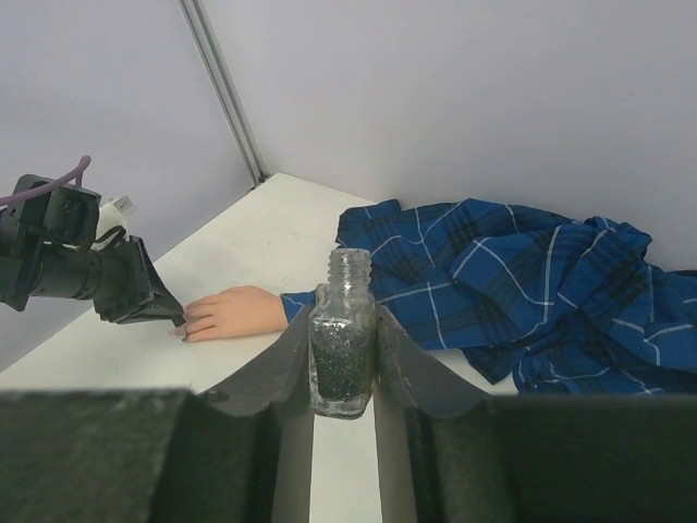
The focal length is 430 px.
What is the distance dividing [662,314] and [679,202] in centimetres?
11.8

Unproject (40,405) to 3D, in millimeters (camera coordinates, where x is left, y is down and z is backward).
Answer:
(25, 11, -34)

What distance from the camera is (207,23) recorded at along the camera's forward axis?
74.5 centimetres

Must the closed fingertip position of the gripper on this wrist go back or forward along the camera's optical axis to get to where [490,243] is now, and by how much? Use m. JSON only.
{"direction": "forward", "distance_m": 0.308}

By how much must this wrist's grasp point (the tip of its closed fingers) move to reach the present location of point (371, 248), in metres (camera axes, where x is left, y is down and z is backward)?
(-0.032, -0.042, -0.446)

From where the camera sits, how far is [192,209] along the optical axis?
88.3 centimetres

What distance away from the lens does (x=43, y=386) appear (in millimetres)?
603

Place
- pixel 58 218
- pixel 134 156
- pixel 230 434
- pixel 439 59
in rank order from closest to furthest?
pixel 230 434 → pixel 58 218 → pixel 439 59 → pixel 134 156

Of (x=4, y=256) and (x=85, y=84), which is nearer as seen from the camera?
(x=4, y=256)

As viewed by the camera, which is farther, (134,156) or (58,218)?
(134,156)

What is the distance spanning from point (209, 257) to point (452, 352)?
17.96 inches

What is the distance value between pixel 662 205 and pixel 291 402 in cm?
50.4

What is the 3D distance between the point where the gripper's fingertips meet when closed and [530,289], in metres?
0.350

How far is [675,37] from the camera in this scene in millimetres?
352

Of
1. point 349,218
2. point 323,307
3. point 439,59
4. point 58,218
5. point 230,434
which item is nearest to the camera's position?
point 230,434

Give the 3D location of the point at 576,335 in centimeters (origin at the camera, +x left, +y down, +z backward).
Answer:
(-25.1, 7.6, -46.7)

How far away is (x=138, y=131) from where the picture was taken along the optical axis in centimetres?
74.9

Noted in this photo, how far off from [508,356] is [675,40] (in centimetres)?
32.4

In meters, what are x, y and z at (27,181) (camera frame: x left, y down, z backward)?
(0.312, -0.083, -0.408)

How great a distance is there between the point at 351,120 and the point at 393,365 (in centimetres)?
62.8

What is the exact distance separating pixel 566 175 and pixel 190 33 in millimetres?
677

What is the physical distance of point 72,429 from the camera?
0.108 feet

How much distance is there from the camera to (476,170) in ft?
1.879

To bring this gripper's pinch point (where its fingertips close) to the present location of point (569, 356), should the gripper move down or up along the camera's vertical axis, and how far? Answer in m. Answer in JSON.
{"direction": "down", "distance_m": 0.082}

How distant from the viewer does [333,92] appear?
655 mm

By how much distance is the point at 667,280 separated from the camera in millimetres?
449

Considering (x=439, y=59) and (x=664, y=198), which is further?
(x=439, y=59)
